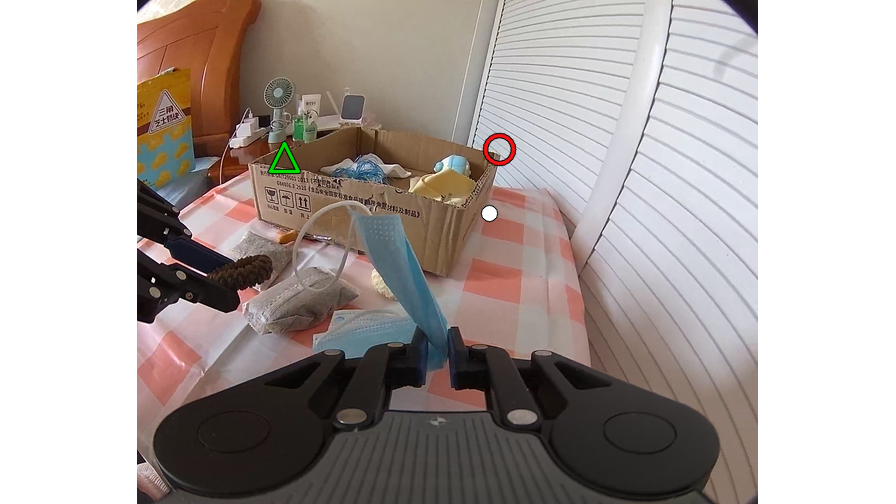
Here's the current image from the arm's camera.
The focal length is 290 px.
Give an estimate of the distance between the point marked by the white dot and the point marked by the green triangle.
Roughly 29.3 centimeters

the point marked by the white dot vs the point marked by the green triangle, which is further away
The point marked by the white dot

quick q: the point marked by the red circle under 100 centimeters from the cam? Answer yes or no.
Yes

